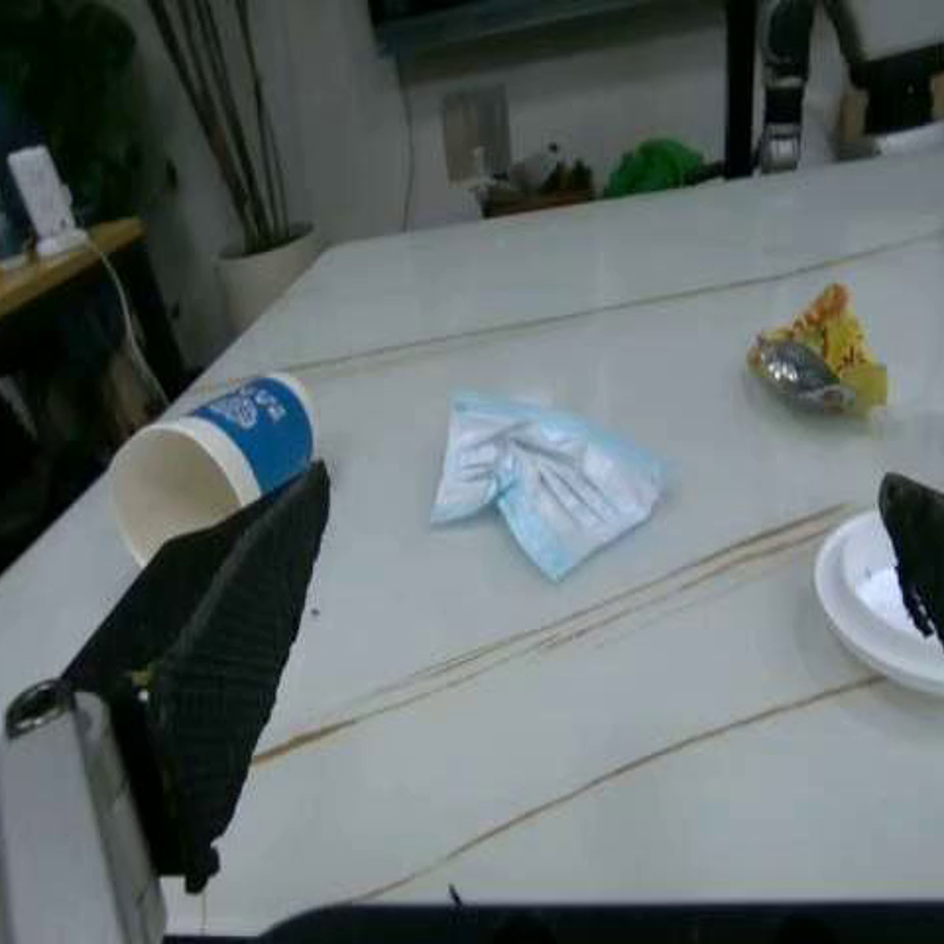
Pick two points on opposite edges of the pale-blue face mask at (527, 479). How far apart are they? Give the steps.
Physical span ≈ 13.0 cm
Opposite edges: (449, 442), (628, 528)
Apparent span = √((628 - 449)² + (528 - 442)²) = 199 px
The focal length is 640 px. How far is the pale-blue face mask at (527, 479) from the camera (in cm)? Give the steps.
Depth = focal length × physical span / apparent span = 640 × 13.0 / 199 = 41.8 cm
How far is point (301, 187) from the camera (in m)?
2.525
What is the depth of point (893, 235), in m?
0.628
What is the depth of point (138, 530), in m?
0.379
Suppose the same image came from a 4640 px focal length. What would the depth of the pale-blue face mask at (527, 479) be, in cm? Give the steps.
Depth = focal length × physical span / apparent span = 4640 × 13.0 / 199 = 303.1 cm
